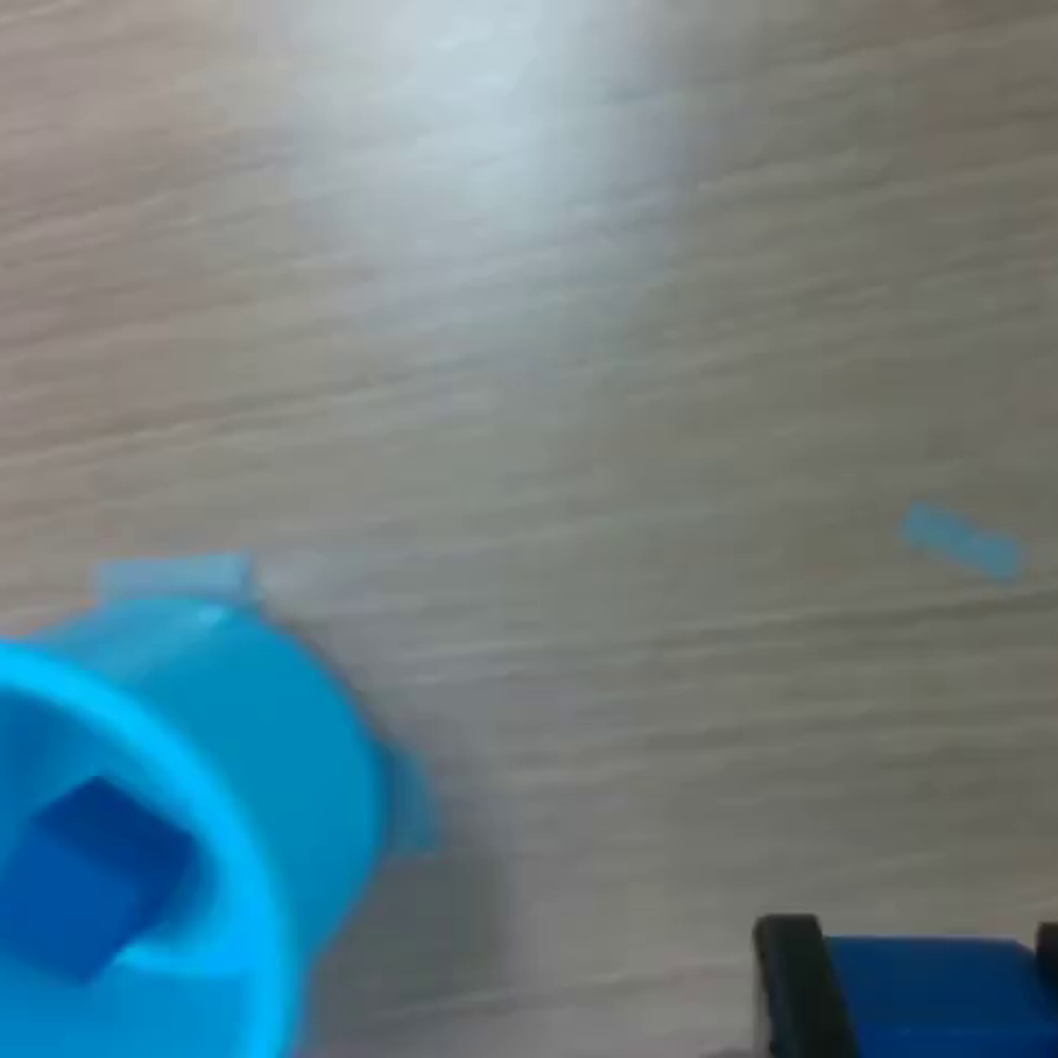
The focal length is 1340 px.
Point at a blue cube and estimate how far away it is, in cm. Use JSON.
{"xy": [93, 871], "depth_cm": 25.7}
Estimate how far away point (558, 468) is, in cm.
26.7
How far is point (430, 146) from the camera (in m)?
0.259
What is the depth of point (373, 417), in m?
0.270
